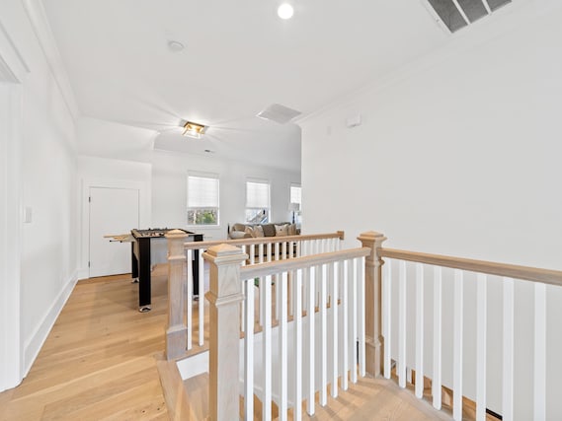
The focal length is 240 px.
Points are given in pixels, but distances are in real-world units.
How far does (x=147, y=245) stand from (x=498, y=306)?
10.9ft

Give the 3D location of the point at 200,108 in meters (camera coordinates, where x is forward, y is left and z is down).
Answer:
(3.36, 1.10, -1.39)

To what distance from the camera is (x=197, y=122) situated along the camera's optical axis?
3846 millimetres

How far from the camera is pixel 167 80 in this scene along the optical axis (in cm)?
266

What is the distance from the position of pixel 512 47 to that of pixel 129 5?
281 cm

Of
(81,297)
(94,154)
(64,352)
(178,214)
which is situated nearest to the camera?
(64,352)

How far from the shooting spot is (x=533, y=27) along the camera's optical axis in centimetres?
171

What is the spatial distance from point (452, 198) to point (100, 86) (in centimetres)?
384

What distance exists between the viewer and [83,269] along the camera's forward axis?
3.97m

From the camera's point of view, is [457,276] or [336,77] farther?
[336,77]

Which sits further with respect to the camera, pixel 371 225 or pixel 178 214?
pixel 178 214

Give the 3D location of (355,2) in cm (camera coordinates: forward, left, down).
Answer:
(171, -52, -147)

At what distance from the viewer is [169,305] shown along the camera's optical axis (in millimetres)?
1890

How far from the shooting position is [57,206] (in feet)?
9.00

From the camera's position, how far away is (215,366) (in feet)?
3.40

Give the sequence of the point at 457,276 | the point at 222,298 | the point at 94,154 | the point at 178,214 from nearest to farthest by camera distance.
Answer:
the point at 222,298 → the point at 457,276 → the point at 94,154 → the point at 178,214

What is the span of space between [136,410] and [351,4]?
9.74ft

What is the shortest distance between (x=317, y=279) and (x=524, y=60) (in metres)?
2.70

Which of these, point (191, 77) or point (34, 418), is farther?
point (191, 77)

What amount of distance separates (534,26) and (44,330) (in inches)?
180

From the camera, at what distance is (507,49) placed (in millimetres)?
1838

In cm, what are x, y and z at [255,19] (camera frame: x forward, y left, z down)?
(186, 19, -146)

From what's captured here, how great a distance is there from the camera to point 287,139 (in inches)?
188
